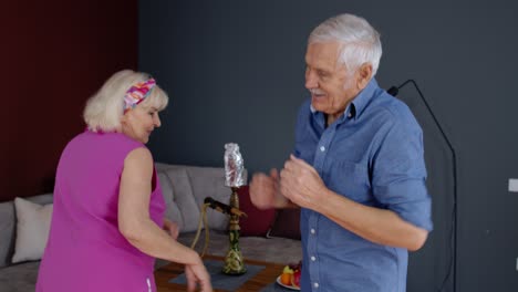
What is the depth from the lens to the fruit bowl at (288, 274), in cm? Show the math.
Edge pixels: (299, 261), (299, 290)
Physical size across the line of sight ≈ 12.7 cm
Size in pixels = 290 - 261 = 29 px
Focal length ≈ 520 px
Distance = focal length * physical size / size in pixels = 520 * 12.7 / 29 = 227.7 cm
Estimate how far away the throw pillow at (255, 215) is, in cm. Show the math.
Edge pixels: (247, 185), (247, 236)
Physical size across the line of sight ≈ 39.7 cm
Size in pixels = 236 - 185 = 51 px
Distance = focal length * physical size / size in pixels = 520 * 39.7 / 51 = 404.8 cm
